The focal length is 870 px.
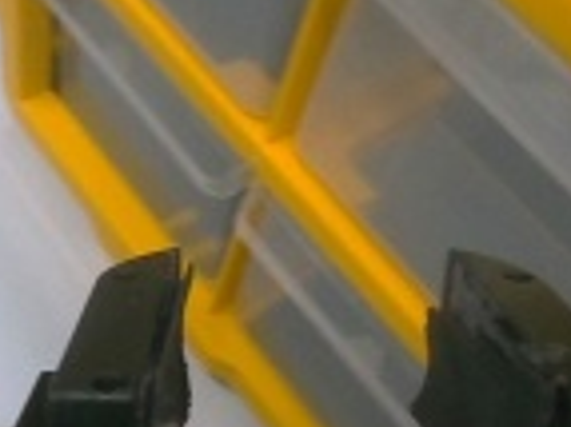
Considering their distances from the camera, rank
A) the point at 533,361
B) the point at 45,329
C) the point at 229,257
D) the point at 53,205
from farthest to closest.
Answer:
the point at 53,205
the point at 45,329
the point at 229,257
the point at 533,361

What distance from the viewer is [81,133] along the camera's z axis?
0.351 metres

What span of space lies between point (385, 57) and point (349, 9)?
14 millimetres

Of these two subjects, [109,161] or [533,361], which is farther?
[109,161]

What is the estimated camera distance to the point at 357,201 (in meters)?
0.227

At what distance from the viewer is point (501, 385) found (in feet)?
0.292

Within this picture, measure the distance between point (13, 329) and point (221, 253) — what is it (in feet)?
0.295

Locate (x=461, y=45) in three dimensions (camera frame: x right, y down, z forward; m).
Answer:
(0.032, -0.031, 0.168)

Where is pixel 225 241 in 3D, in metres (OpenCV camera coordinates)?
(-0.021, 0.010, 0.292)

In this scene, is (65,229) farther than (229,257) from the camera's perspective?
Yes

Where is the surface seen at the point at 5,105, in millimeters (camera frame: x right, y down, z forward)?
(-124, -48, 382)

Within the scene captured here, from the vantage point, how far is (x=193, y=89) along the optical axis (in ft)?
0.839

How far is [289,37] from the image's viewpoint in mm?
219

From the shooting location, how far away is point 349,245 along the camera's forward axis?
230mm

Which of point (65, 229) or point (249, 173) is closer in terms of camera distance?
point (249, 173)

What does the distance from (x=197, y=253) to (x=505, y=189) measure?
150 mm

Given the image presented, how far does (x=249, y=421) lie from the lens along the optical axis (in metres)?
0.321

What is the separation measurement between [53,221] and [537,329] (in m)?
0.290

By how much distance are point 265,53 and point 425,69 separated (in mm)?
52

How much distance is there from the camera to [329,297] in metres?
0.240

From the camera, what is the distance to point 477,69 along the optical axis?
0.546ft

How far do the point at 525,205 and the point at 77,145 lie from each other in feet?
0.695

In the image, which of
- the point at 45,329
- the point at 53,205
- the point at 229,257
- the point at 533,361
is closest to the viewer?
the point at 533,361
